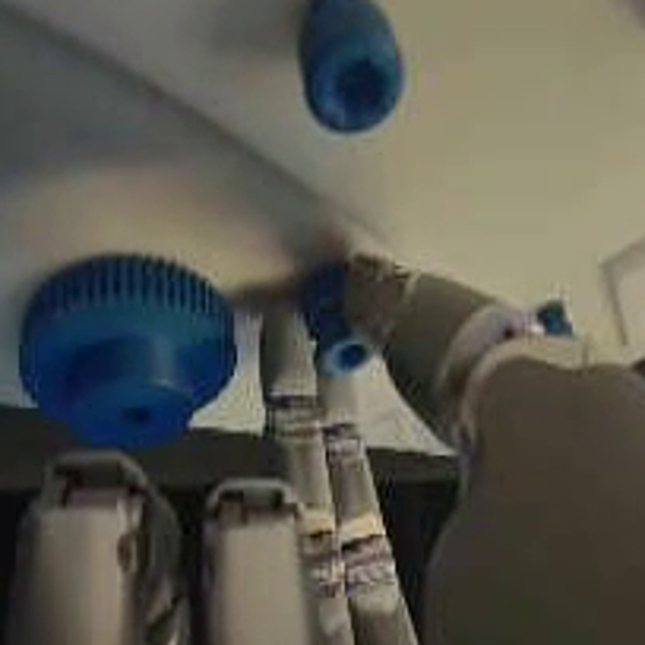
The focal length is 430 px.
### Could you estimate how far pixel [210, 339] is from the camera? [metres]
About 0.119 meters.

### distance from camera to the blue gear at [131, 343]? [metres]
It's about 0.107 meters away.

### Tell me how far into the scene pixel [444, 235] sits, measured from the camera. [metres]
0.111 meters, roughly.

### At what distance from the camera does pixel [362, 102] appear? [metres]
I'd estimate 0.058 meters.

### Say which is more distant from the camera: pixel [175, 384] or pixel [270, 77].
Pixel [175, 384] is the more distant one.

